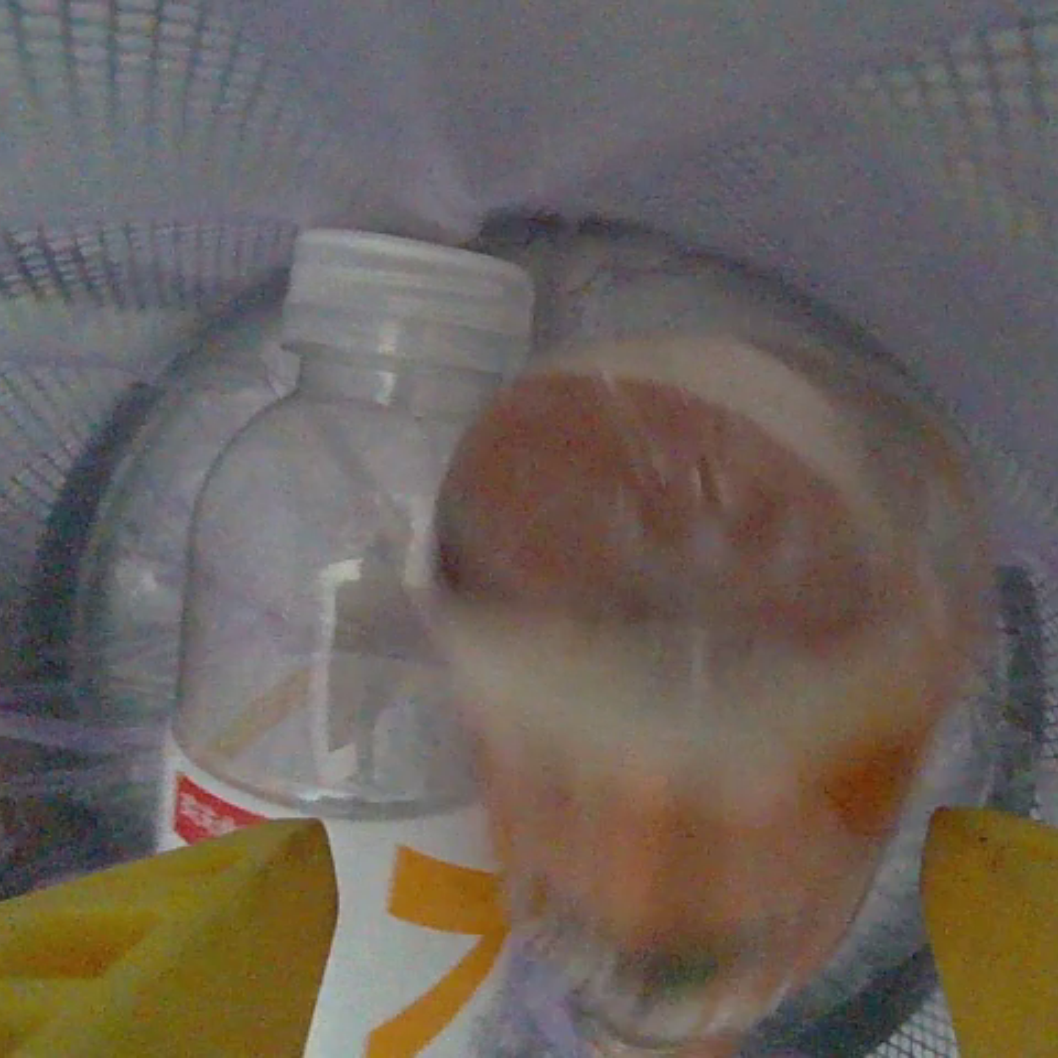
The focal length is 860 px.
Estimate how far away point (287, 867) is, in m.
0.082
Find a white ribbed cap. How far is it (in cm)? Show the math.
Position in the image: (360, 285)
Edges: (402, 358), (418, 240)
Apparent size = √((418 − 402)² + (358 − 240)²) = 119 px
True size ≈ 1.9 cm
Depth = focal length × true size / apparent size = 860 × 1.9 / 119 = 13.7 cm
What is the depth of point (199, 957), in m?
0.067
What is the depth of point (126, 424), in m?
0.185
